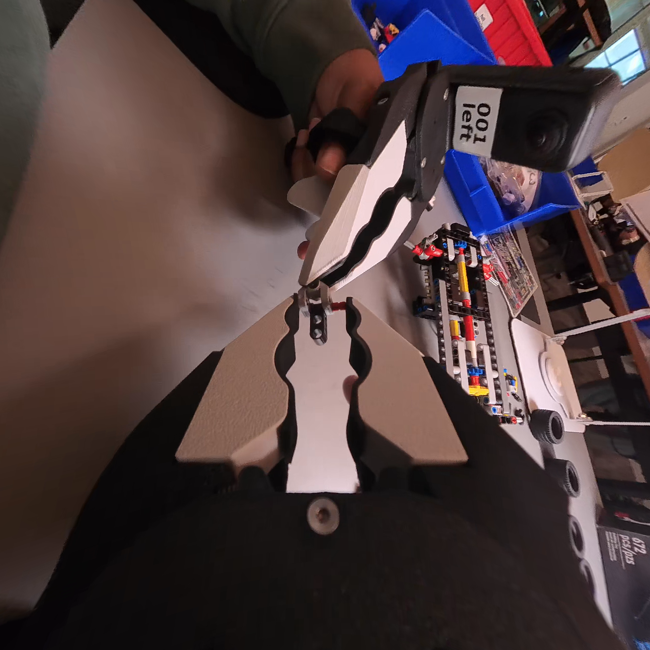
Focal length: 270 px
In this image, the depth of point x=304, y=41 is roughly 19 centimeters.
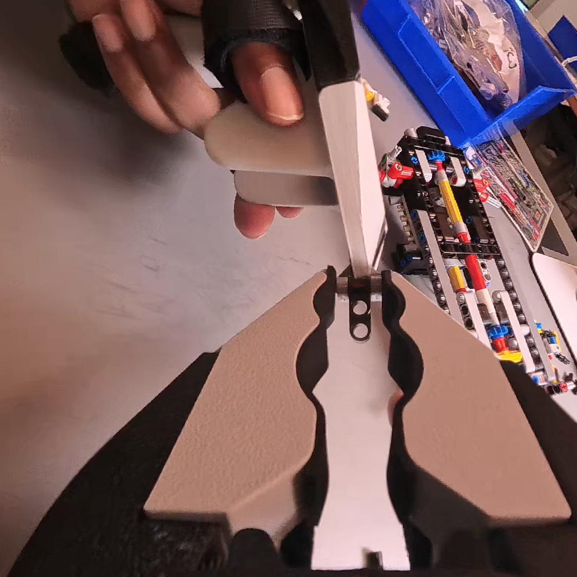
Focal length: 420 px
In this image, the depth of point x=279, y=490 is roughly 7 centimeters.
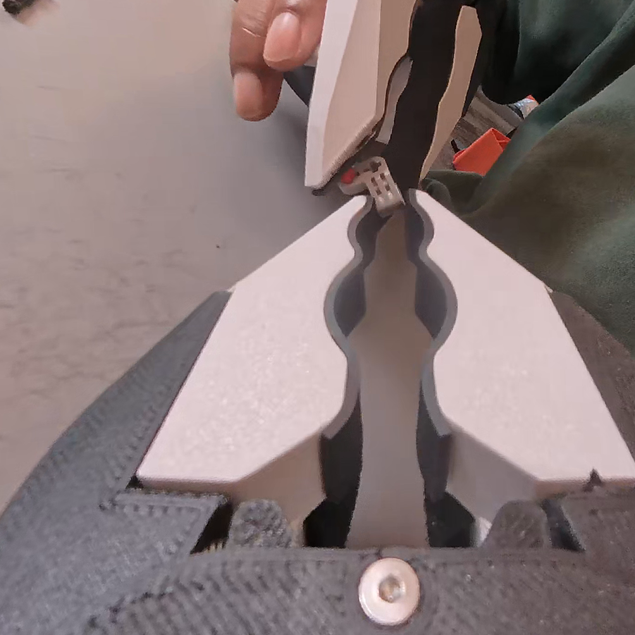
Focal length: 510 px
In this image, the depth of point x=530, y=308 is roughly 9 centimeters.
